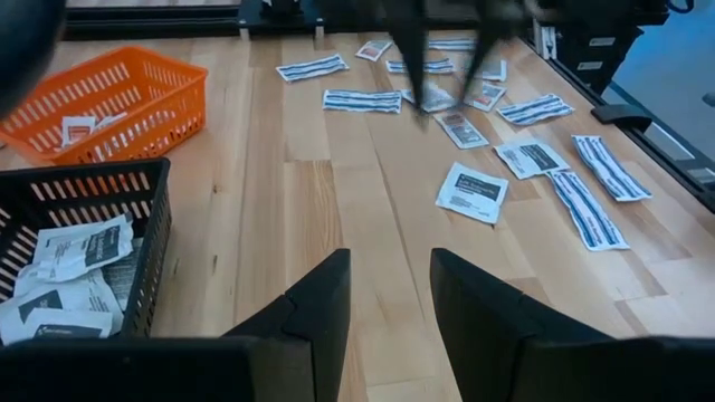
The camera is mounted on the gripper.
Suppose the white packet at <530, 156> and a cup placed at the exact middle of the image trade positions. Which way does the white packet at <530, 156> travel, left or right?
left

If a hand at the photo's centre retreats from the black basket at <63, 195>, does it go right or left?
right

